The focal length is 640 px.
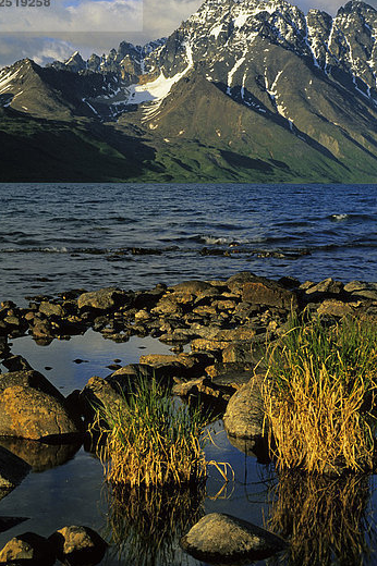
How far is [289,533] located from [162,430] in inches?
87.3

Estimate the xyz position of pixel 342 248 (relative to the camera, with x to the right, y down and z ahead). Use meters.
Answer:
(11.81, -2.63, 48.65)

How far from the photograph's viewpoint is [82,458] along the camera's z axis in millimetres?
10594

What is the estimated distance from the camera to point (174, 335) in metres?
19.6

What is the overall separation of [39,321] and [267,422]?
11640 millimetres

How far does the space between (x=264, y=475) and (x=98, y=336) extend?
10.9 meters

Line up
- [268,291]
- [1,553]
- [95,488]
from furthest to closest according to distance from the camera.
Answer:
[268,291]
[95,488]
[1,553]

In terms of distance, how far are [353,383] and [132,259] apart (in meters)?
31.3

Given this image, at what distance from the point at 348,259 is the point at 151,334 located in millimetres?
25227

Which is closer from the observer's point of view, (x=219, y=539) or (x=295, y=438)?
(x=219, y=539)

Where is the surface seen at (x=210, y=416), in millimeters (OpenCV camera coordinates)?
(439, 2621, 12534)

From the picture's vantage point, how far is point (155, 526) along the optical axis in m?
8.31

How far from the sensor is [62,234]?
54.9m

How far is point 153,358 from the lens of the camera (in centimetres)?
1601

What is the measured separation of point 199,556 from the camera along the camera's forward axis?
24.5 ft

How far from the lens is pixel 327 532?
8171 mm

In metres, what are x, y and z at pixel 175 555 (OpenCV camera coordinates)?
(-0.15, 3.24, 7.60)

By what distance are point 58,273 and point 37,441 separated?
2315 centimetres

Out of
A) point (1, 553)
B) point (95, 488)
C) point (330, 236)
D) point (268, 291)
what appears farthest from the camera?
point (330, 236)

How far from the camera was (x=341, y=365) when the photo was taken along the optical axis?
973cm

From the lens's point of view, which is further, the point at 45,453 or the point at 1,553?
the point at 45,453

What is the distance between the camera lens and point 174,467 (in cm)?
906

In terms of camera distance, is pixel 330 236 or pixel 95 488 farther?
pixel 330 236
